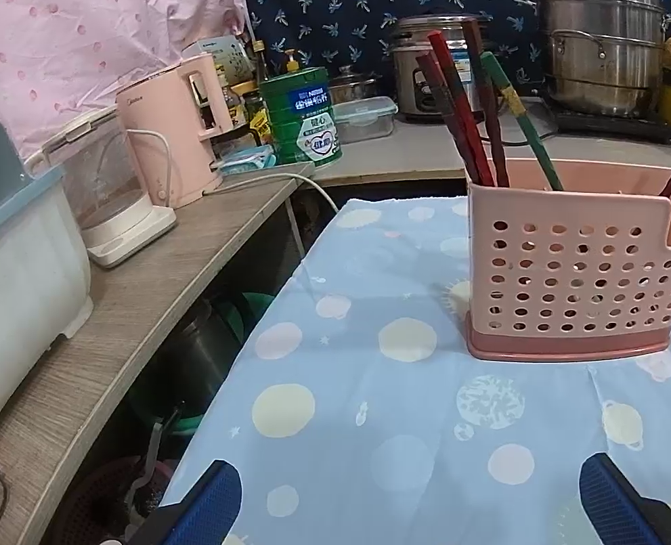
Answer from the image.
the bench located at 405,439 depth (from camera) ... 26.5 centimeters
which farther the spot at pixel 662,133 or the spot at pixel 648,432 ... the spot at pixel 662,133
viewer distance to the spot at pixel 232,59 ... 110.7 centimeters
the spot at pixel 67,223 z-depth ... 39.7 centimeters
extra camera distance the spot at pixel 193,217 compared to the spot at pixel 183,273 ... 15.6 centimeters
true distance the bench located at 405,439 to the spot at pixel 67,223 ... 41.4 centimeters
